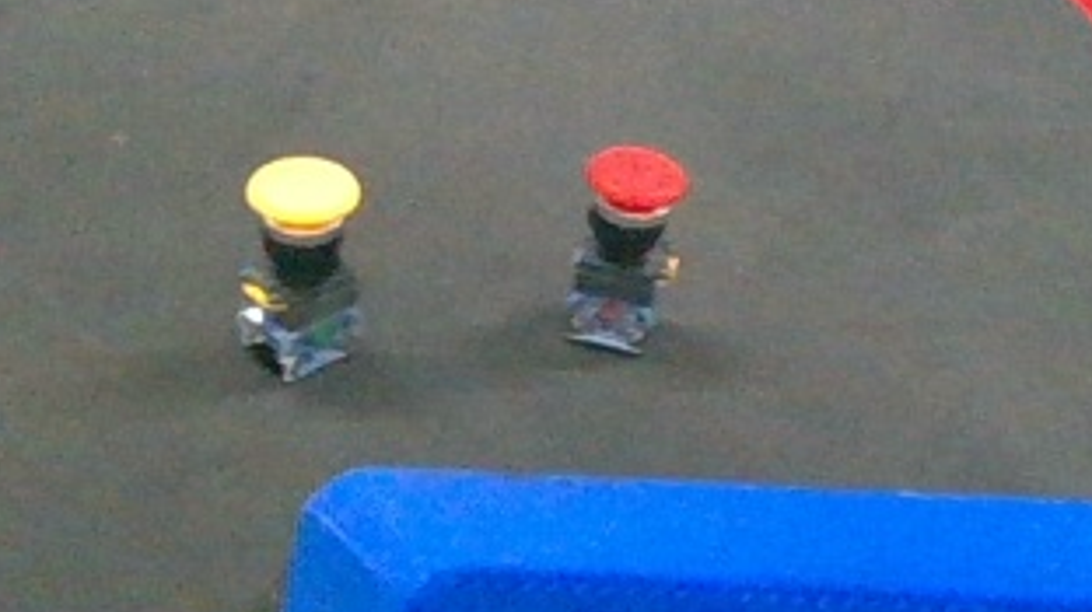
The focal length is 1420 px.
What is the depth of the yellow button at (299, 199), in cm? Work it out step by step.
Real size ≈ 3.9 cm
Edge pixels: (246, 199), (358, 199)
Size in the image = 358 - 246 = 112 px
Distance = focal length · real size / size in the image = 1420 · 3.9 / 112 = 49.4 cm
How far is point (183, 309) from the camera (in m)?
0.566
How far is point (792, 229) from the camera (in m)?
0.687
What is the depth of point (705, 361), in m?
0.583
